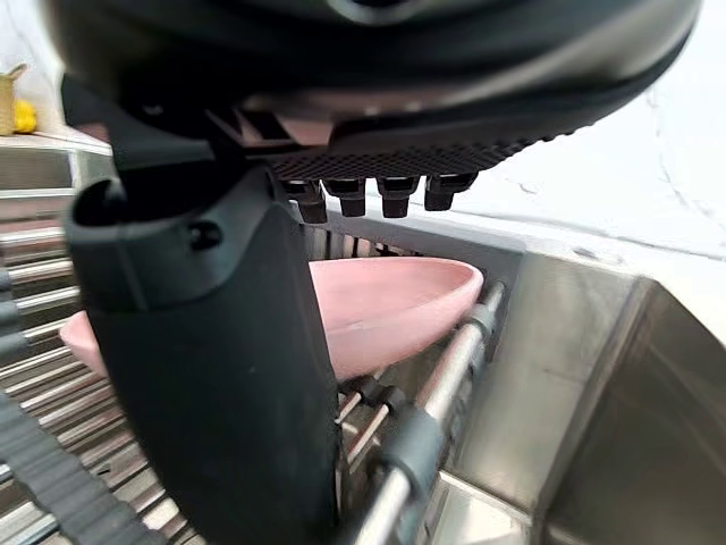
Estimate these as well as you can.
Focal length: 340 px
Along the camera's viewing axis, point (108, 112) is 4.6 centimeters out.
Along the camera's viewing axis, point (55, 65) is 61.9 centimeters out.
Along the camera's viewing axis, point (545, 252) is 20.7 centimeters out.
